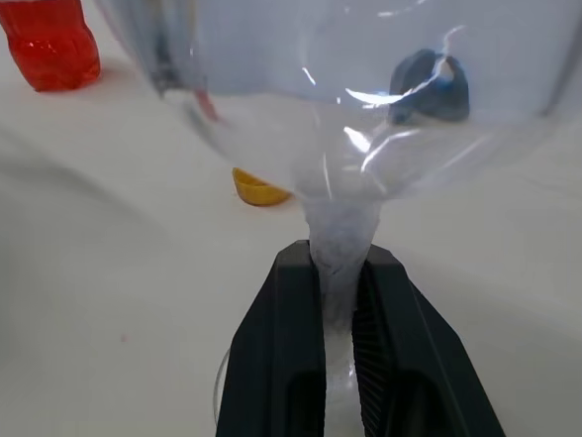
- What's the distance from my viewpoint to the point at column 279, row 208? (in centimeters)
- Estimated at 19.8 cm.
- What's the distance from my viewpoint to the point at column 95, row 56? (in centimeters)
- Estimated at 33.0 cm.
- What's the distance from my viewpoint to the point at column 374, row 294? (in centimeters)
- Estimated at 7.1 cm.
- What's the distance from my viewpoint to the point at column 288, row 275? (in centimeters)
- Estimated at 7.3 cm.
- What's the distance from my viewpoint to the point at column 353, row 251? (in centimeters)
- Estimated at 7.5 cm.
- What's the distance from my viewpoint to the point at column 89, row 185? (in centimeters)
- Estimated at 21.7 cm.
